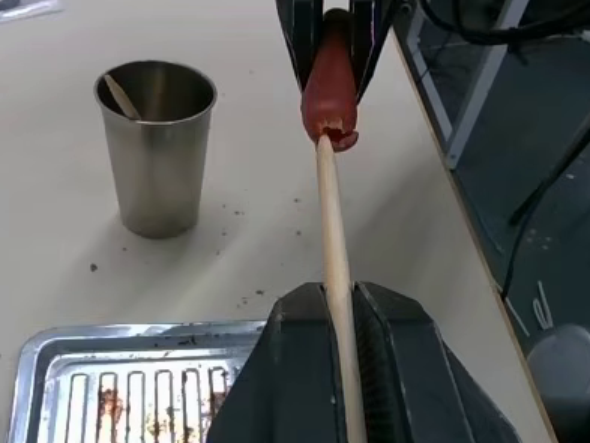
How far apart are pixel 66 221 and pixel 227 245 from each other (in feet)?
0.298

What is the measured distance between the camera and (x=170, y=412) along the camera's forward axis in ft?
0.791

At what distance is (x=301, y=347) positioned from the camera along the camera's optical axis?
72mm

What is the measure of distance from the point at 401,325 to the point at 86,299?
247 millimetres

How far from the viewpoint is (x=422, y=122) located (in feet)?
1.487

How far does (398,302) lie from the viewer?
8.3cm

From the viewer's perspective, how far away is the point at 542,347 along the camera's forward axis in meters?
0.454

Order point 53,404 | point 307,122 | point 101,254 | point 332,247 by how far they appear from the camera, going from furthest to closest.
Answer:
point 101,254 → point 53,404 → point 307,122 → point 332,247

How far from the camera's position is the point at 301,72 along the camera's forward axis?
0.585ft

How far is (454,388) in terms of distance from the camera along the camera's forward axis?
0.067 metres

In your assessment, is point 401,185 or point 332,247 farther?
point 401,185

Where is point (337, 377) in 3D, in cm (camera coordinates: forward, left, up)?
(6.8, -0.5, -1.8)

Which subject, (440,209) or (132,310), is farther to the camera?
(440,209)

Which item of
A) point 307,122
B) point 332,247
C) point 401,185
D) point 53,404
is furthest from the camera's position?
point 401,185

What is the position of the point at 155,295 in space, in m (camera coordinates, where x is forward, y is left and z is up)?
(0.299, 0.071, -0.038)

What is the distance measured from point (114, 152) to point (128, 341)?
0.098 m

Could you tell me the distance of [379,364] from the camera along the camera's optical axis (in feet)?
0.237

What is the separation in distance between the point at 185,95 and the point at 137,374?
0.149m

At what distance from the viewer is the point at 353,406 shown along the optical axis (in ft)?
0.251

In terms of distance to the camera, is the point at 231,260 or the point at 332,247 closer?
the point at 332,247

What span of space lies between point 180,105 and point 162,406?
0.526 ft

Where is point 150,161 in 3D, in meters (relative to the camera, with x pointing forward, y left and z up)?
(0.294, 0.071, 0.029)

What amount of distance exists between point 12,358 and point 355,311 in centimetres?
22.0
